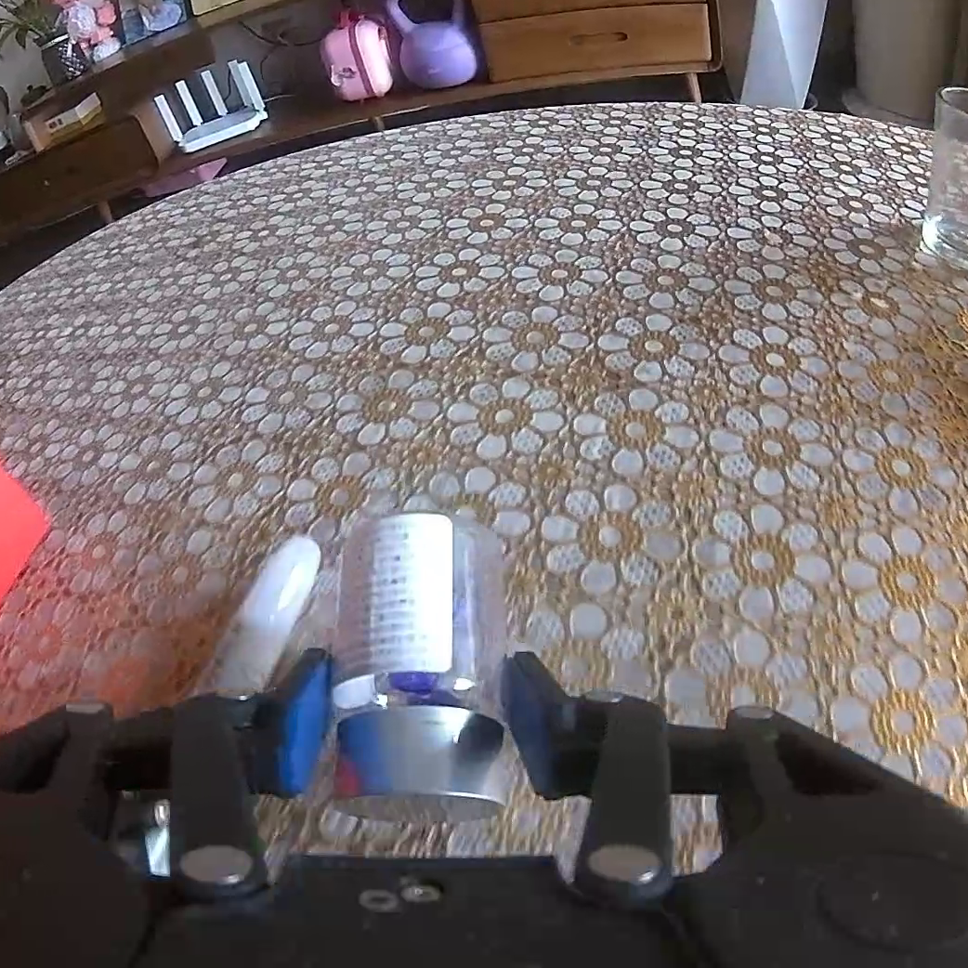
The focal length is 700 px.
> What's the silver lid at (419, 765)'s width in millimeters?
32
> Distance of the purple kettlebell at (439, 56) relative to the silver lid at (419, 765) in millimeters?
1540
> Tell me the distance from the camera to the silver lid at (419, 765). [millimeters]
120
